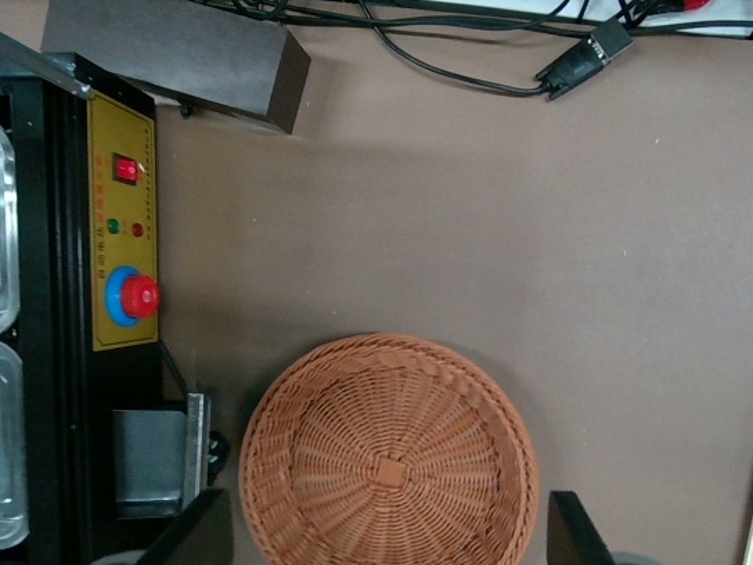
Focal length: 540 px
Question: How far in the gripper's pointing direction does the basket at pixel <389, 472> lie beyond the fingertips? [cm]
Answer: Roughly 36.5 cm

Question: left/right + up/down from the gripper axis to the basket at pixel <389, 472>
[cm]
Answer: Left 3.1 cm; down 16.2 cm

